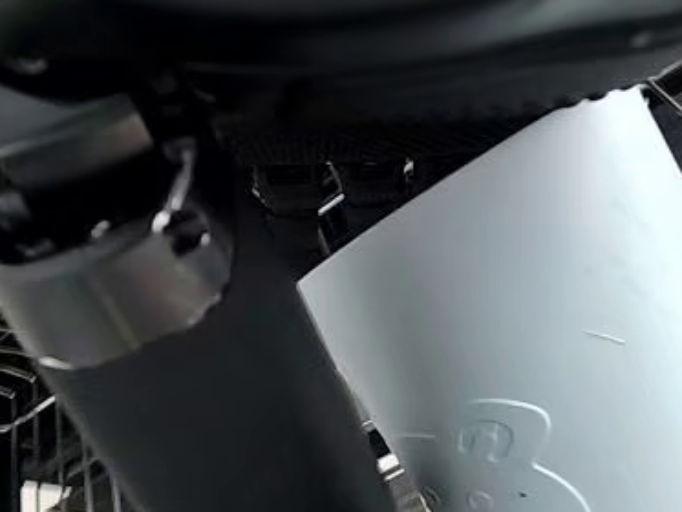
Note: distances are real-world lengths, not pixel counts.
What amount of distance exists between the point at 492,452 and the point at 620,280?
0.032 m

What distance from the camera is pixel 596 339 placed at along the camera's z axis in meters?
0.079

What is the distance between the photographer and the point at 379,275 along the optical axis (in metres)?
0.087

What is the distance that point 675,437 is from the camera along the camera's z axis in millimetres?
81

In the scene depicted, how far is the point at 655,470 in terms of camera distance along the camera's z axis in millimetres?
80

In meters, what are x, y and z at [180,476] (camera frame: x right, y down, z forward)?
(-0.019, 0.025, 0.060)

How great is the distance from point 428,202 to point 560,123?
0.020 metres

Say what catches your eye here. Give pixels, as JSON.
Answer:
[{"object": "pale blue cup", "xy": [607, 458]}]

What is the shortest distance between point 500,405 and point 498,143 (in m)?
0.038

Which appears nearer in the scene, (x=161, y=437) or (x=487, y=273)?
(x=161, y=437)

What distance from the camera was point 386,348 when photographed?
3.52 inches

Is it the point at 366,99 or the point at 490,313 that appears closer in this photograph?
the point at 366,99

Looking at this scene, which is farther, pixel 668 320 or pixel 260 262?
pixel 668 320

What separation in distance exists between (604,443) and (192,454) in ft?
0.195

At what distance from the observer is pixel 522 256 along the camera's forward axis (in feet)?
0.265

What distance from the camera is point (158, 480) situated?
6.0 cm

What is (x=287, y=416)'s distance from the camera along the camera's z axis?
0.205ft

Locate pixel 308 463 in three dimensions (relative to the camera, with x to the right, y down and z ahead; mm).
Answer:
(-4, 26, 66)
